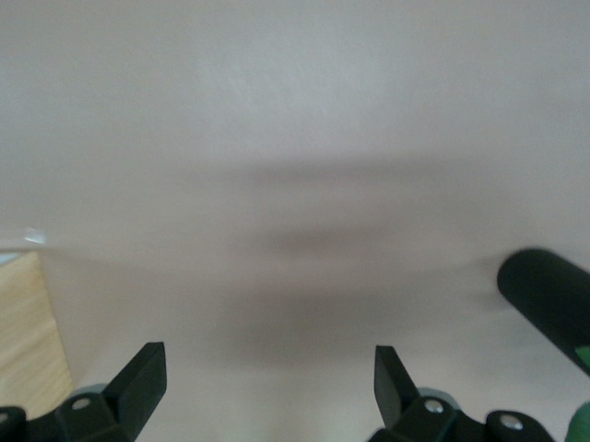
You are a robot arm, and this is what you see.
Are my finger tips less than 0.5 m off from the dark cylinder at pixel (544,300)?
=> Yes
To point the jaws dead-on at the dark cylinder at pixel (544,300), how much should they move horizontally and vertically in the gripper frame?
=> 0.317 m right, then 0.068 m down
